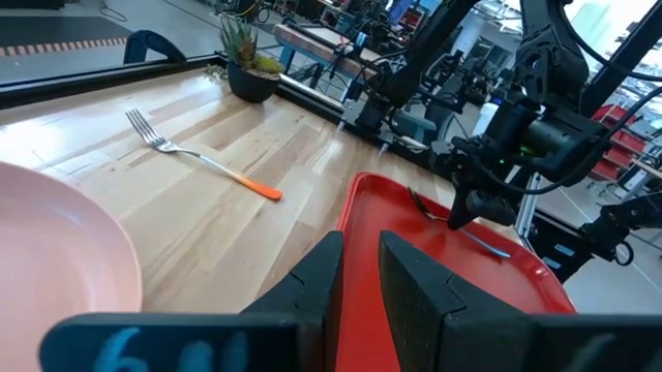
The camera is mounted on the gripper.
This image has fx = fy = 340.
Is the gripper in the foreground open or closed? Partly open
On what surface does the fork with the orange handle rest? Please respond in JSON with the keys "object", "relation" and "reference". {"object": "fork with orange handle", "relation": "on", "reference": "wooden table"}
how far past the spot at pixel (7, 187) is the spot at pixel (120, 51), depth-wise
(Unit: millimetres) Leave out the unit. 2534
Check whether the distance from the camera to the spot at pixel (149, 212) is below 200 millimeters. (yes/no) no
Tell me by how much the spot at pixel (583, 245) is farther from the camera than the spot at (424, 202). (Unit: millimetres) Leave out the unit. 201
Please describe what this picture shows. The picture shows a wooden table in a workshop or laboratory, with a fork, a potted plant, part of a pink dish and a red tray holding a utensil, while a black gripper appears in the foreground and another robot arm reaches toward the tray.
